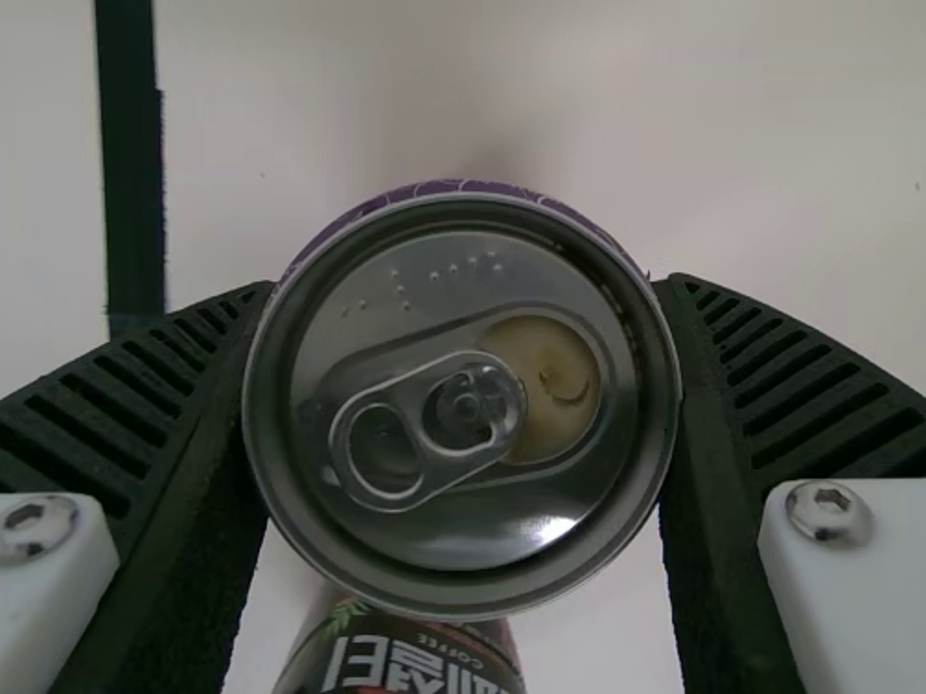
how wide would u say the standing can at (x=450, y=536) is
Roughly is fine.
54 millimeters
